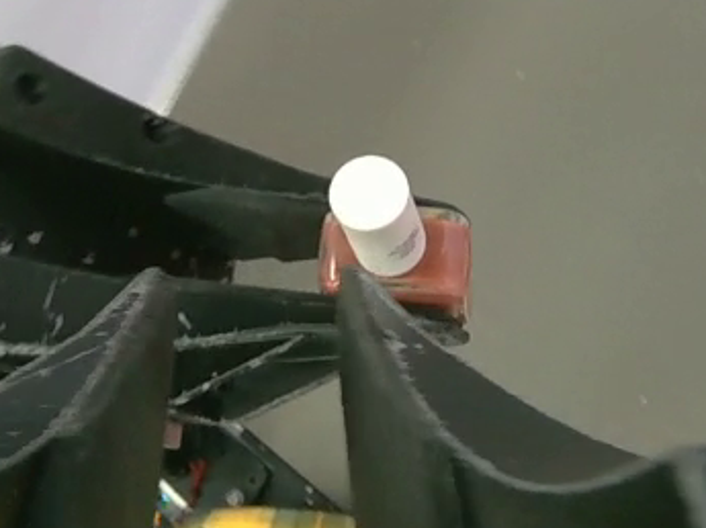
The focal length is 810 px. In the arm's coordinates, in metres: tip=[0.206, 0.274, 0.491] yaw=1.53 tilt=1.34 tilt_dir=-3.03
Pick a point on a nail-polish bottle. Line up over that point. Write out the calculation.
Nail-polish bottle: at (414, 248)
Going straight down, the gripper lands at: (652, 464)
Error right in the picture ≈ 0.017 m, ignoring height (the point only appears left of the landing spot because of the viewpoint)
Error up in the picture ≈ 0.015 m
Picture right, in the arm's axes = (cos(yaw), sin(yaw)) = (cos(1.53), sin(1.53)) = (0.041, 0.999)
Picture up, in the arm's axes = (-sin(yaw), cos(yaw)) = (-0.999, 0.041)
Move = error right × picture right + error up × picture up = 0.017 × (0.041, 0.999) + 0.015 × (-0.999, 0.041) = (-0.014, 0.018) m
New position = tip + move = (0.206, 0.274) + (-0.014, 0.018) = (0.192, 0.292) m
Distance to move = √((-0.014)² + 0.018²) = 0.023 m
Lined up to begin with (within 0.02 m)? 0.023 ≥ 0.02, so no
